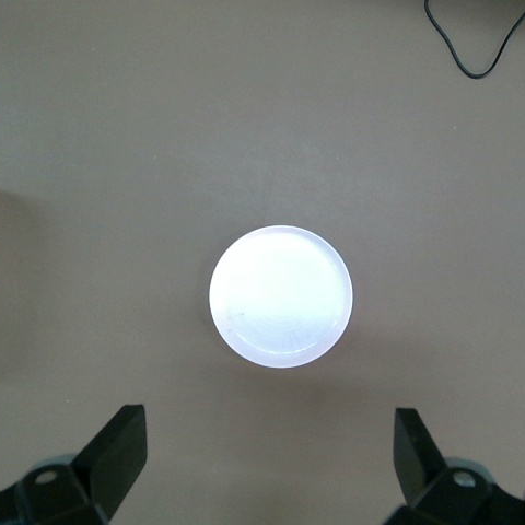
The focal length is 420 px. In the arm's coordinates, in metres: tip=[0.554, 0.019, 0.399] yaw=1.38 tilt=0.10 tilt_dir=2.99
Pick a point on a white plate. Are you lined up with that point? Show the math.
White plate: pixel (282, 295)
Spot straight below the gripper: (293, 303)
Offset right in the picture ≈ -0.013 m
Offset up in the picture ≈ 0.010 m
Picture right, in the arm's axes = (cos(yaw), sin(yaw)) = (cos(1.38), sin(1.38)) = (0.190, 0.982)
Picture up, in the arm's axes = (-sin(yaw), cos(yaw)) = (-0.982, 0.190)
Move = offset right × picture right + offset up × picture up = -0.013 × (0.190, 0.982) + 0.010 × (-0.982, 0.190) = (-0.012, -0.011) m
New position = tip + move = (0.554, 0.019) + (-0.012, -0.011) = (0.542, 0.008) m
Distance to move = √((-0.012)² + (-0.011)²) = 0.016 m
Lined up (within 0.02 m)? 0.016 < 0.02, so yes
